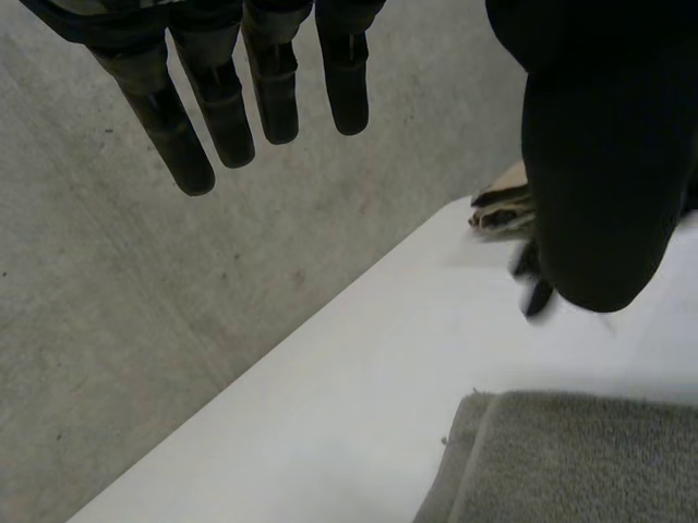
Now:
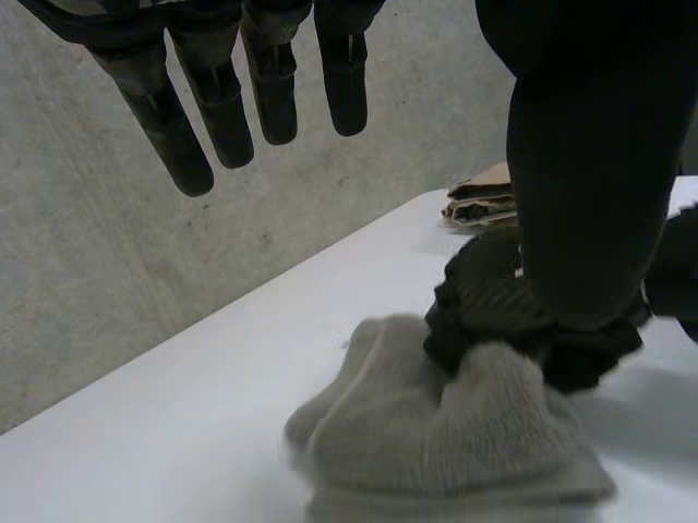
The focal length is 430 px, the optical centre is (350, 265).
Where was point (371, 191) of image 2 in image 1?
[394, 212]
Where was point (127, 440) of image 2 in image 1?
[196, 502]
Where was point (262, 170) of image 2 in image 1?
[285, 211]
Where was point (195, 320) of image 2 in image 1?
[244, 369]
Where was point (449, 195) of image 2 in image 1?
[473, 204]
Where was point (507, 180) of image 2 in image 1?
[526, 180]
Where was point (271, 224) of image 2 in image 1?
[301, 263]
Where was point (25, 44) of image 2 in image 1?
[54, 141]
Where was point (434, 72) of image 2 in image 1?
[436, 84]
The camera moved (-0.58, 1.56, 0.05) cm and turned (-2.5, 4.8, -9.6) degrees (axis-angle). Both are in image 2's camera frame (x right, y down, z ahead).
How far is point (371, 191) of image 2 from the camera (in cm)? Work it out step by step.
Match in image 1: (394, 212)
Lens distortion: small
Corrected for the turn = (394, 212) rotated by (2.5, -4.8, 9.6) degrees = (368, 198)
Disparity in y = 198 - 191 = 7 px, too small to triangulate
Depth by eye ≈ 91.7 cm
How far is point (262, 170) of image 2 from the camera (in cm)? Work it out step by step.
Match in image 1: (285, 211)
Lens distortion: small
Corrected for the turn = (285, 211) rotated by (2.5, -4.8, 9.6) degrees = (259, 178)
Disparity in y = 178 - 170 = 8 px, too small to triangulate
Depth by eye ≈ 75.6 cm
